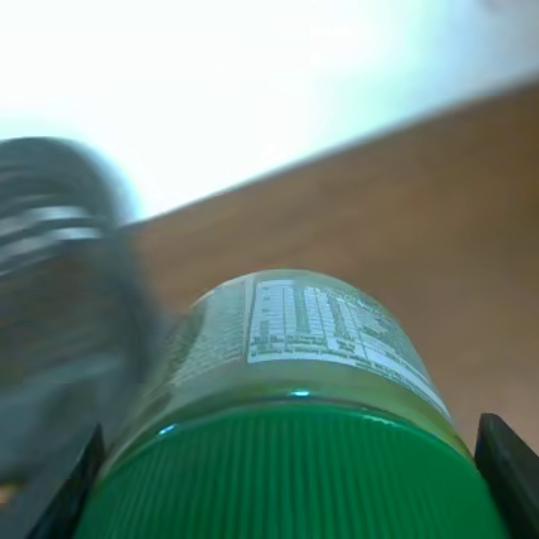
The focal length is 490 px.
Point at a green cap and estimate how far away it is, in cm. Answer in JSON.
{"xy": [315, 469], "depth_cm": 6.0}
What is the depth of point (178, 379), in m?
0.08
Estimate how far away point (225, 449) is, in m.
0.06
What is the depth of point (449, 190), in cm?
54.5
